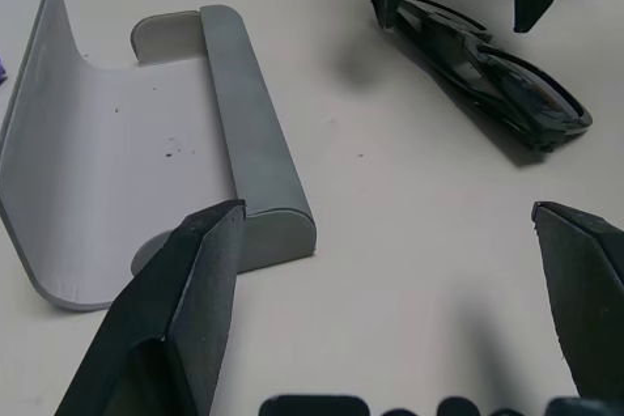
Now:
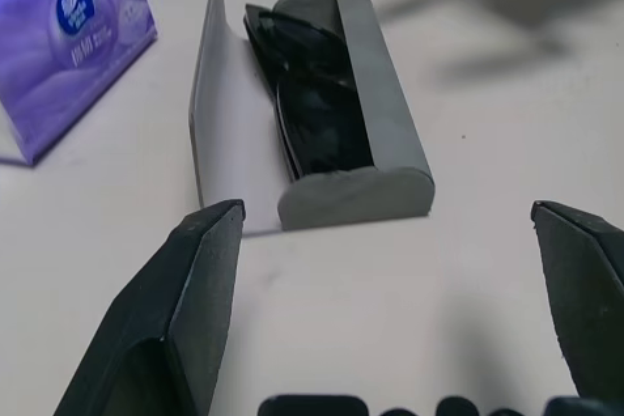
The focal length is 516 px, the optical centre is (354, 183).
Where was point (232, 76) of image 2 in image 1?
[93, 114]
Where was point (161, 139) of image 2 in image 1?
hidden
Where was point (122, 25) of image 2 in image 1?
out of view
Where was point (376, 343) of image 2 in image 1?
out of view
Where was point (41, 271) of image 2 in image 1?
out of view
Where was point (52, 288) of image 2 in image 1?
out of view
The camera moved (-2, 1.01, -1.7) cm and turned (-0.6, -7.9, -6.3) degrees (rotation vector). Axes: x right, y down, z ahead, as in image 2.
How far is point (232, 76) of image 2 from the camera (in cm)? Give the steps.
Match in image 1: (93, 114)
Lens distortion: small
Corrected for the turn = (93, 114) rotated by (0.6, 7.9, 6.3) degrees = (185, 90)
Parallax in x = 185 - 232 = -47 px
Pixels from centre = 185 - 354 = -169 px
Depth = (focal length * move right - pixels from centre * move ahead) / parallax = (516 * (-2) - (-169) * (-1.7)) / (-47) = (-1032 - 287.3) / (-47) = -1319.3 / (-47) = 28.1 cm
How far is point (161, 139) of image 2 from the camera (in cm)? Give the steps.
Match in image 1: hidden, so can't triangulate
Depth by eye ~ 24.0 cm
